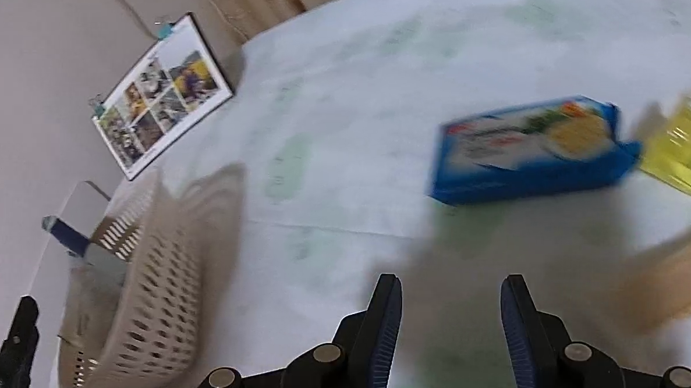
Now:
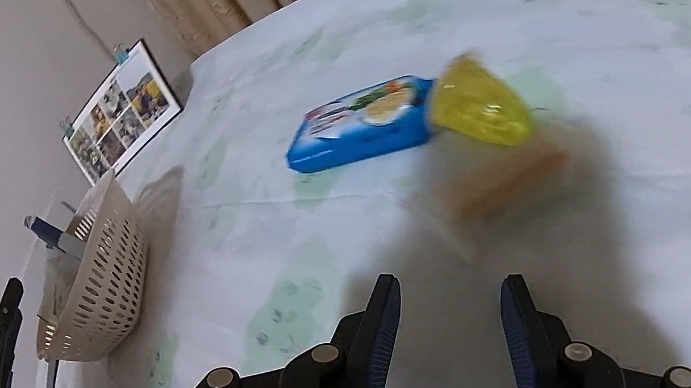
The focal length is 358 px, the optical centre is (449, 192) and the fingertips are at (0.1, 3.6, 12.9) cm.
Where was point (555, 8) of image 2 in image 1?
out of view
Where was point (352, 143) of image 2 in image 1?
[533, 178]
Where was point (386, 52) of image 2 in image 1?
[521, 57]
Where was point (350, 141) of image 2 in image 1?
[532, 175]
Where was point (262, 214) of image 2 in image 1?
[384, 251]
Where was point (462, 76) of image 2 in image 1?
[686, 121]
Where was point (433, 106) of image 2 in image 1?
[649, 150]
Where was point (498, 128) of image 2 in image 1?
out of view
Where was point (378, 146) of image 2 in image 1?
[561, 183]
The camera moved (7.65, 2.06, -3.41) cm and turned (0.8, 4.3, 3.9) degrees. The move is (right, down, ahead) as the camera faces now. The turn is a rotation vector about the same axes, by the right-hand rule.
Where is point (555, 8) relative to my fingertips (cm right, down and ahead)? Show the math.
In image 1: out of view, so can't triangulate
Estimated depth ≈ 23.3 cm
Right of the camera ≈ 7.9 cm
Down from the camera ≈ -13.7 cm
Offset = (right, down, depth) - fingertips = (7.9, -13.7, 23.3) - (0.1, 3.6, 12.9) = (7.8, -17.3, 10.4) cm
Between the fingers? no
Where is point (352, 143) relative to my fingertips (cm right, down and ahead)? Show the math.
In image 1: (533, 178)
Lens distortion: small
Without the rotation = (533, 178) rotated by (-0.8, -4.3, -3.9) degrees = (504, 178)
Shift in x = 504 - 352 = 152 px
Pixels from centre = 504 - 449 = 55 px
Depth = (focal length · move right - pixels from centre · move ahead) / shift = (358 · 7.65 - 55 · (-3.41)) / 152 = (2738.7 - (-187.55)) / 152 = 2926.25 / 152 = 19.3 cm
Right of the camera ≈ -5.4 cm
Down from the camera ≈ -2.7 cm
Offset = (right, down, depth) - fingertips = (-5.4, -2.7, 19.3) - (0.1, 3.6, 12.9) = (-5.5, -6.3, 6.4) cm
Between the fingers? no
